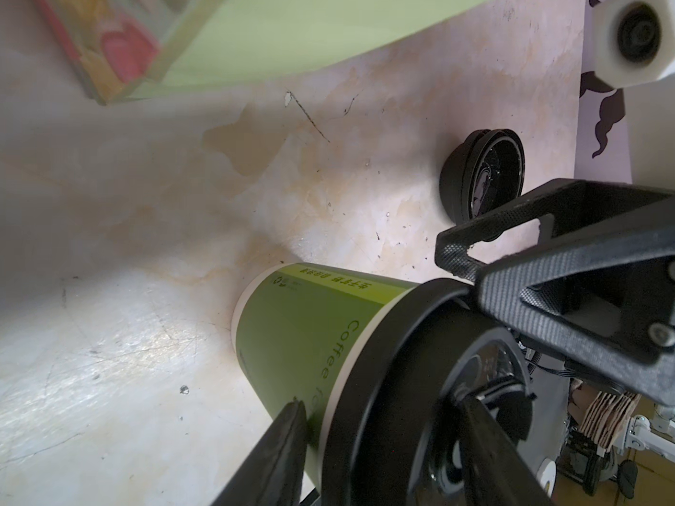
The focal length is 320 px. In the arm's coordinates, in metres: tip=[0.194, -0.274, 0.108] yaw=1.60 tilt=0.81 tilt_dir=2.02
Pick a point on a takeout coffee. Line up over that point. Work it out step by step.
Takeout coffee: pixel (293, 337)
Spot straight below the gripper: (376, 424)
Error right in the picture ≈ -0.003 m
Error up in the picture ≈ 0.012 m
Picture right, in the arm's axes = (cos(yaw), sin(yaw)) = (cos(1.60), sin(1.60)) = (-0.029, 1.000)
Picture up, in the arm's axes = (-sin(yaw), cos(yaw)) = (-1.000, -0.029)
Move = error right × picture right + error up × picture up = -0.003 × (-0.029, 1.000) + 0.012 × (-1.000, -0.029) = (-0.012, -0.003) m
Goal = tip + move = (0.194, -0.274) + (-0.012, -0.003) = (0.182, -0.277) m
Distance to move = √((-0.012)² + (-0.003)²) = 0.012 m
Lined up already (within 0.02 m)? 0.012 < 0.02, so yes
